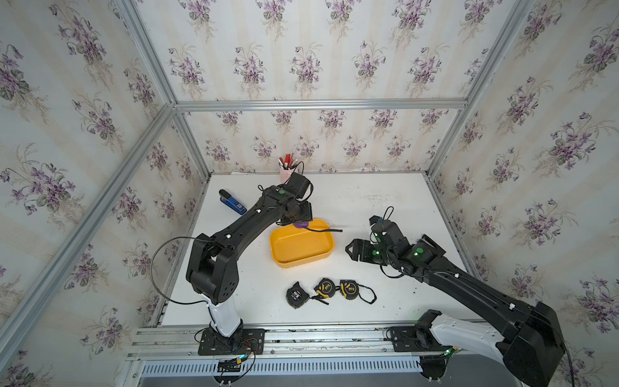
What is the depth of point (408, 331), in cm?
76.1
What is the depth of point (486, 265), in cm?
90.3
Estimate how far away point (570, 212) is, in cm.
62.5
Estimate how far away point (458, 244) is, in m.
1.008
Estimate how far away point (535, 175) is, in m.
0.716
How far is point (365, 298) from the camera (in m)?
0.839
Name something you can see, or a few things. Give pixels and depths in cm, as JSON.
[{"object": "black tape measure with strap", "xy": [296, 297], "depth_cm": 80.0}, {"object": "red pens in cup", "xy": [288, 163], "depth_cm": 114.0}, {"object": "blue black stapler", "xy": [226, 198], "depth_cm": 106.8}]
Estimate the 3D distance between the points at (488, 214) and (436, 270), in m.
0.558
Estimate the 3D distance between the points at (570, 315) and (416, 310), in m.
0.383
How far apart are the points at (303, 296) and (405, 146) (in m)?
0.850
